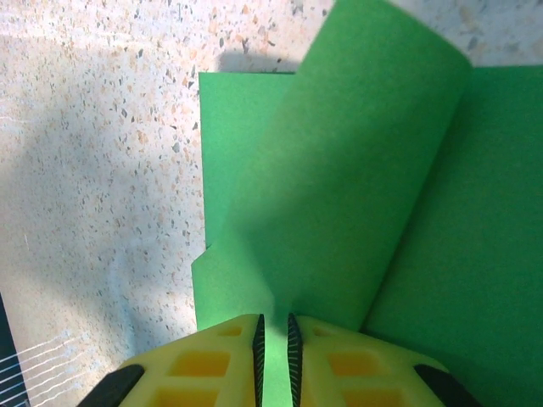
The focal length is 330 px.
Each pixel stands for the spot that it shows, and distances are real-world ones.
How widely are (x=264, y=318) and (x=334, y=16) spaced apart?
8.1cm

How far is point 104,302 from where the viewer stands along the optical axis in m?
0.20

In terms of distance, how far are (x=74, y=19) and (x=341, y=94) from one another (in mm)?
154

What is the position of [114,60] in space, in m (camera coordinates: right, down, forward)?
(-0.066, -0.061, 0.137)

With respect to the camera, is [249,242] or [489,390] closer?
[489,390]

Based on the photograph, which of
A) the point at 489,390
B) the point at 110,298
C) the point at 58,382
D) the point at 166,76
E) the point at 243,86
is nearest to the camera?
the point at 489,390

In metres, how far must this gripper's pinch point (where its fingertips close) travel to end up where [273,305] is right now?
0.007

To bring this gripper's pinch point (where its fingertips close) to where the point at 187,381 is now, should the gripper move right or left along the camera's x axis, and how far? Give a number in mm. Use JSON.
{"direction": "left", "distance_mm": 16}

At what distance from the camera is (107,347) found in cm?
21.9

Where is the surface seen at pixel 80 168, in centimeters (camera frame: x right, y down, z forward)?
(-11.0, -2.2, 18.9)

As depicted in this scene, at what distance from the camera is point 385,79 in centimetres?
6.3

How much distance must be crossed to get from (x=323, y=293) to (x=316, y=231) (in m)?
0.02

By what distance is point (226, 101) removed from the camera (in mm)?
94

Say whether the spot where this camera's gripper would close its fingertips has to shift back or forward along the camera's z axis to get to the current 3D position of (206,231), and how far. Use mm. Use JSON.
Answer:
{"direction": "forward", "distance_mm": 21}

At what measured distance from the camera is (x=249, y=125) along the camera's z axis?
90 mm

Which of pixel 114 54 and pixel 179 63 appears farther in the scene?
pixel 114 54

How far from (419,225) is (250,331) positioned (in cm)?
4.4

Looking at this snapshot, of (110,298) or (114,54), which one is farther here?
(110,298)

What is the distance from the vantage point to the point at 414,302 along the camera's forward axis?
0.229 ft

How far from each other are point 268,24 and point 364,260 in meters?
0.06

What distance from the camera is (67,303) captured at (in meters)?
0.27

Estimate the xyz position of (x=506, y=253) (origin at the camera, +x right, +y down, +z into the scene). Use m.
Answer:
(0.040, 0.008, 0.057)

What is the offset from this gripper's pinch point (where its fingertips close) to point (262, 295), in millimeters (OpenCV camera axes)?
(-4, -8, 6)

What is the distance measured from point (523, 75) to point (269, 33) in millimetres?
55

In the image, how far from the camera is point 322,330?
0.258 feet

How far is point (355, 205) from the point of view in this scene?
0.242 feet

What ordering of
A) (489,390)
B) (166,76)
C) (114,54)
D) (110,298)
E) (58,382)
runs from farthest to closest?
(58,382)
(110,298)
(114,54)
(166,76)
(489,390)
